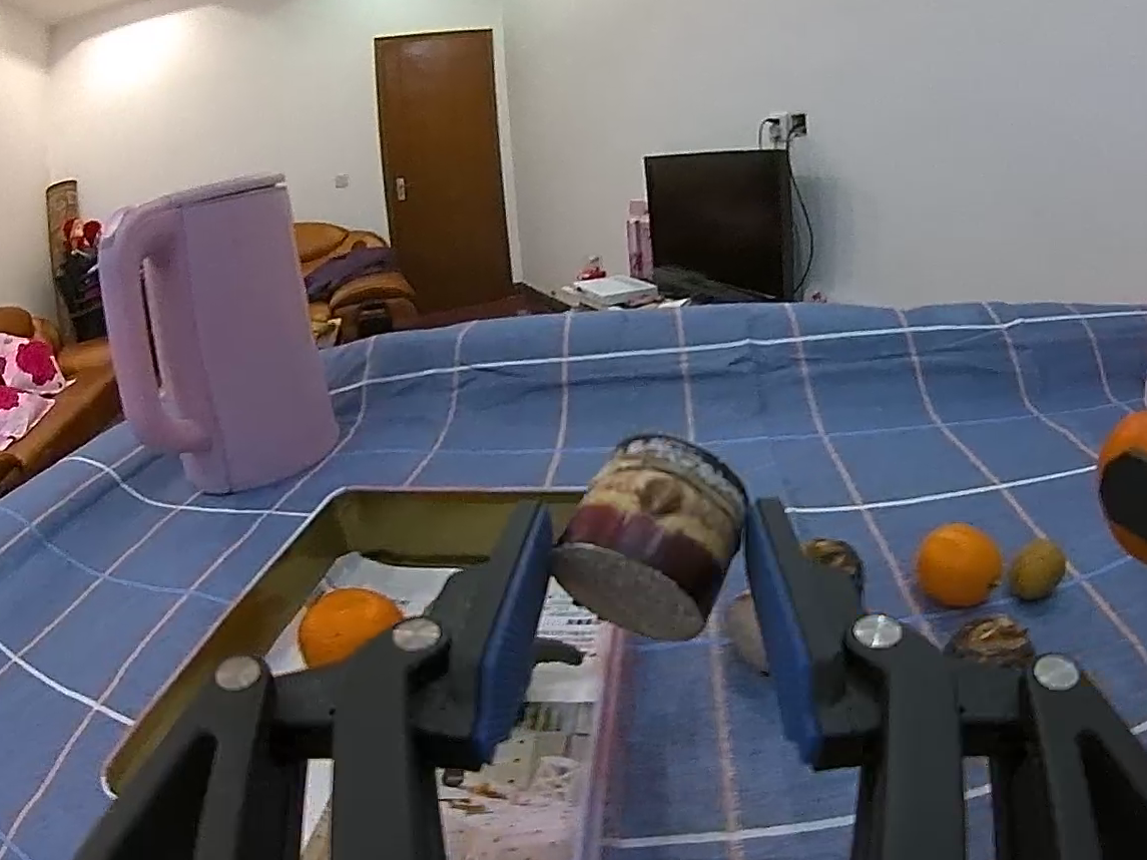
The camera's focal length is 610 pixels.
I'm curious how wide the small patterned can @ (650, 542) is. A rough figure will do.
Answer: approximately 3 cm
